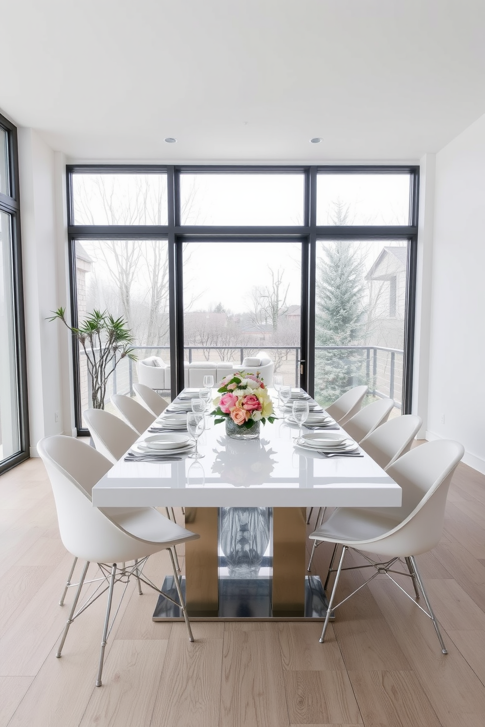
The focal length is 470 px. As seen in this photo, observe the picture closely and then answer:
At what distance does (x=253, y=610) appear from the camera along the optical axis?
2.07 m

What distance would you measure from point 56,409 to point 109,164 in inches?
107

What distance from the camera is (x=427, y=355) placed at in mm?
5156

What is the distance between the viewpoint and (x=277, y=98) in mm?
3740

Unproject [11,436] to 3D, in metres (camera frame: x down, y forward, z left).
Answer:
(0.67, 4.30, 2.14)

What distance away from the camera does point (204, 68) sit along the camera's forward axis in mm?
3338

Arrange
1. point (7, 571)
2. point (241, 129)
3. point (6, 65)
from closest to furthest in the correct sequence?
point (7, 571) < point (6, 65) < point (241, 129)

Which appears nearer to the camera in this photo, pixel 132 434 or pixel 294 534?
pixel 294 534

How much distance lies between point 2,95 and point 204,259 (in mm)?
2358

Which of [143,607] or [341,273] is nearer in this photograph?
[143,607]

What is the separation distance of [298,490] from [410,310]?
4322 mm

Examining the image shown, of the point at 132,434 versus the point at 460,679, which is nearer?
the point at 460,679

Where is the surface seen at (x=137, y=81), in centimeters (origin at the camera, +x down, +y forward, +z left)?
(-212, 349, 79)

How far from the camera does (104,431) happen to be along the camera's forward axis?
250cm

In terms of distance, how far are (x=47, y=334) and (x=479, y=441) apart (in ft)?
13.9

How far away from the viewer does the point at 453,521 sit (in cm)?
311

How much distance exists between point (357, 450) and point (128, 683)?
1206mm

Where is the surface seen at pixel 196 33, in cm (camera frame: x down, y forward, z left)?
(-209, 296, 29)

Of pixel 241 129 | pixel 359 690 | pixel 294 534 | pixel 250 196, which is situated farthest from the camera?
pixel 250 196

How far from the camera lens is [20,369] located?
4406mm

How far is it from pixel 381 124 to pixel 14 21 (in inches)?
117

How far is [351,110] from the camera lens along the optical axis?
394 centimetres

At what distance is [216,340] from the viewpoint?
17.5 feet
